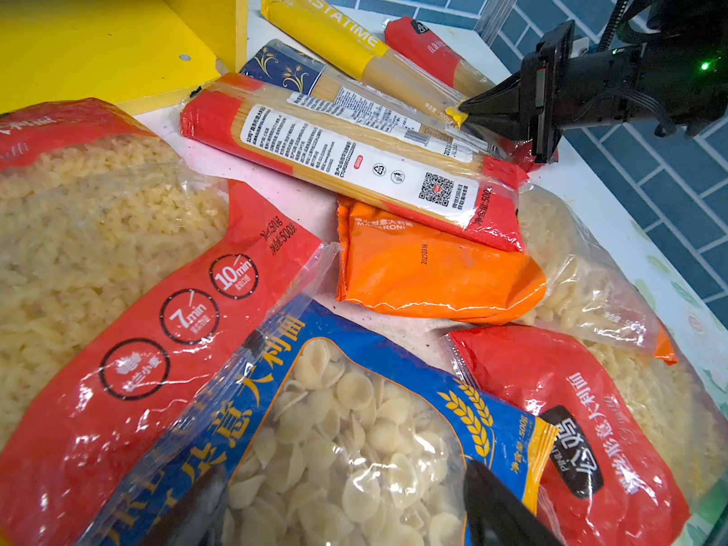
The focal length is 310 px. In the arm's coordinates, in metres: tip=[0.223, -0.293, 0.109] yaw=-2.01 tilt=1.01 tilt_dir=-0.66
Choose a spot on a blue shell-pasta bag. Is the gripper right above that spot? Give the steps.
Blue shell-pasta bag: at (344, 433)
Going straight down, the gripper lands at: (299, 479)
Offset right in the picture: about 0.024 m
Offset up in the picture: about 0.020 m
Picture right, in the arm's axes = (cos(yaw), sin(yaw)) = (cos(-2.01), sin(-2.01)) = (-0.425, -0.905)
Picture up, in the arm's axes = (-sin(yaw), cos(yaw)) = (0.905, -0.425)
Move = offset right * picture right + offset up * picture up = 0.024 * (-0.425, -0.905) + 0.020 * (0.905, -0.425) = (0.008, -0.030) m
Target = tip + move = (0.223, -0.293) + (0.008, -0.030) = (0.231, -0.323) m
Distance to move = sqrt(0.008^2 + (-0.030)^2) = 0.031 m
Lined up (within 0.02 m)? 0.031 >= 0.02, so no
